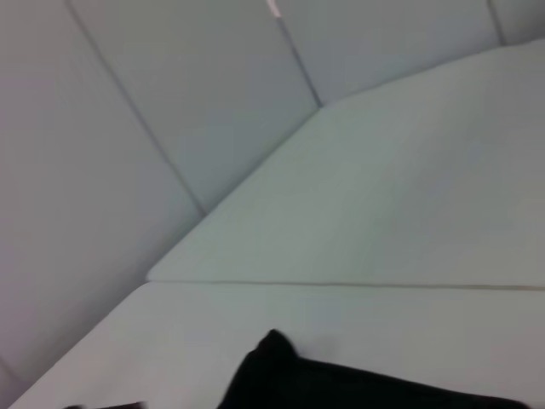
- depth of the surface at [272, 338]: 48 cm
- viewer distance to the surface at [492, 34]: 87 cm
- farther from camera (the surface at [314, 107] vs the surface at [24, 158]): the surface at [314, 107]
